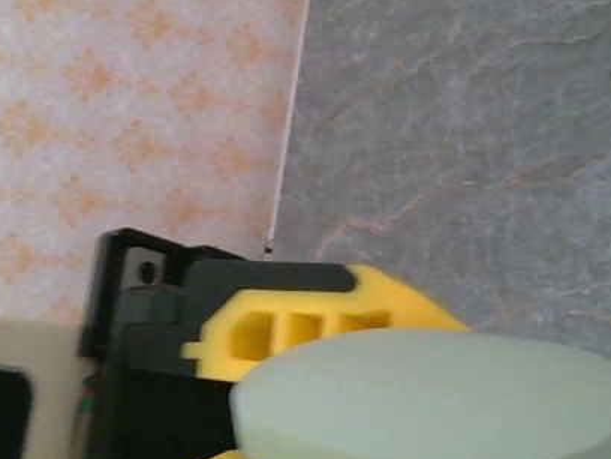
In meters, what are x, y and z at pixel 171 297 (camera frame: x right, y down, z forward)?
(-0.030, 0.015, 0.130)

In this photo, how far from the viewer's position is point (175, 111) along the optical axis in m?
0.720

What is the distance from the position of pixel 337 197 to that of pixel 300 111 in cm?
13.4

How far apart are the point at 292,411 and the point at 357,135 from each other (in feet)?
1.730

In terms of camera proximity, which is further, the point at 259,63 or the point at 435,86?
the point at 259,63

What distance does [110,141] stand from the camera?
0.686 metres

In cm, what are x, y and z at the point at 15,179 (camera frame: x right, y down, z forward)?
(-31.8, -5.5, 64.1)

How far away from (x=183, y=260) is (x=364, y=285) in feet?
0.219

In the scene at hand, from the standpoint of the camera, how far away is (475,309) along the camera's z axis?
1.484ft

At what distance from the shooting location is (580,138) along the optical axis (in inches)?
15.32

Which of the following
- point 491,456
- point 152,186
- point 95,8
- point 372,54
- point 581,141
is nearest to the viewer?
point 491,456

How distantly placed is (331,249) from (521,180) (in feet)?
0.789

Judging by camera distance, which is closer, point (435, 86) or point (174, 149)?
point (435, 86)

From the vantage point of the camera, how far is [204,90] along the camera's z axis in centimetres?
73.3

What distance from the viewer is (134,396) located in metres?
0.132

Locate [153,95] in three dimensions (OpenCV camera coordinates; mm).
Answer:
(-181, -159, 702)

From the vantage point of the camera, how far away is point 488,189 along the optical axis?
17.73 inches

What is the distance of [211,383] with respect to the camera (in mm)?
145

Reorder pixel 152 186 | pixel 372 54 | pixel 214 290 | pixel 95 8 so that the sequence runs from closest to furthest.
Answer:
pixel 214 290 → pixel 372 54 → pixel 95 8 → pixel 152 186

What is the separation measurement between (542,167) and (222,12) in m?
0.469

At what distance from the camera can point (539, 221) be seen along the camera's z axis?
0.410 m

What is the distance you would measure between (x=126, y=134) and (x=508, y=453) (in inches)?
27.07

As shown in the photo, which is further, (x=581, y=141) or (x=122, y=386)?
(x=581, y=141)
